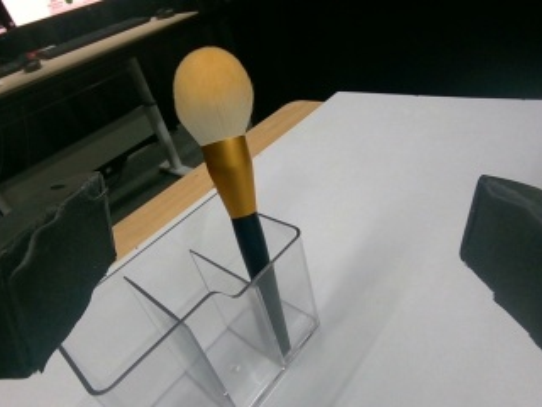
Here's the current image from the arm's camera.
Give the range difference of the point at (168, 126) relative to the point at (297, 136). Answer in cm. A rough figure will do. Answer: 176 cm
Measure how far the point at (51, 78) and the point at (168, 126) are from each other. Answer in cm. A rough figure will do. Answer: 132 cm
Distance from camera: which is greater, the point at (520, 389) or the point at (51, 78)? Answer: The point at (51, 78)
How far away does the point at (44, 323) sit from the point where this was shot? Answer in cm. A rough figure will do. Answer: 7 cm
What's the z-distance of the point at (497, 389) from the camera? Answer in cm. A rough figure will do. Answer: 20 cm
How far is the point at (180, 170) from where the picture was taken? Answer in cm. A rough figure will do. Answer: 188 cm
